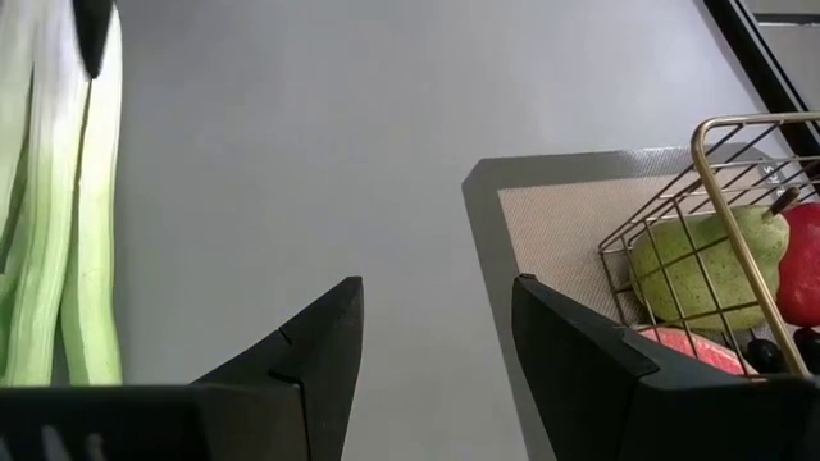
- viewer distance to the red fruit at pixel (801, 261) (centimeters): 25.0
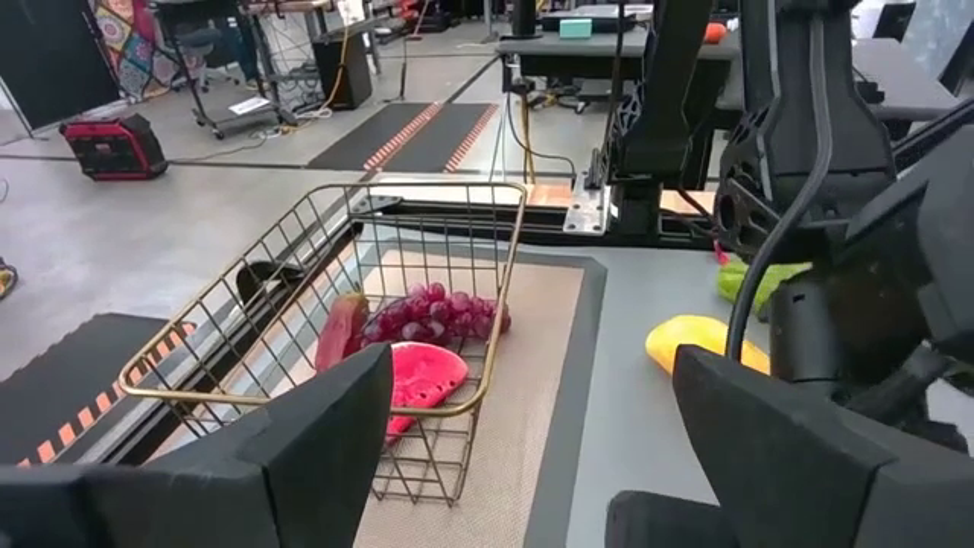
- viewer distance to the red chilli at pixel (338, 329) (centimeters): 44.1
